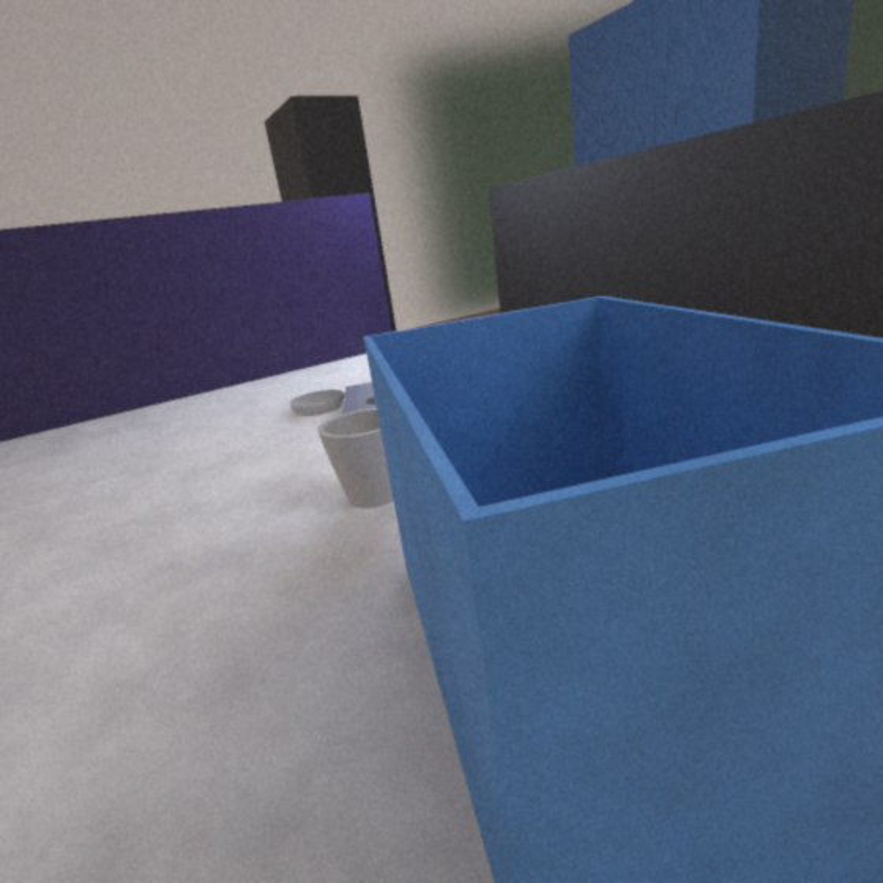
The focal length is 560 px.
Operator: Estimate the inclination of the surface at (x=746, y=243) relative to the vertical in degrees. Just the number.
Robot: 0
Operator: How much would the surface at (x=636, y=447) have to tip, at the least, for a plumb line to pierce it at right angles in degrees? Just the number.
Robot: 90
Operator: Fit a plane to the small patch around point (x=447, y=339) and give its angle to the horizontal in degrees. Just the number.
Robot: 90
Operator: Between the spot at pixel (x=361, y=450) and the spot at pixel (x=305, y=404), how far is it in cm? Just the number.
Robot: 39.7
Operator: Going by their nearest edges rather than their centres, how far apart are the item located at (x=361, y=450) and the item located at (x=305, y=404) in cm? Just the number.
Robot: 26.2
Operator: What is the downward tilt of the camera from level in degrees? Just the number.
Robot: 20
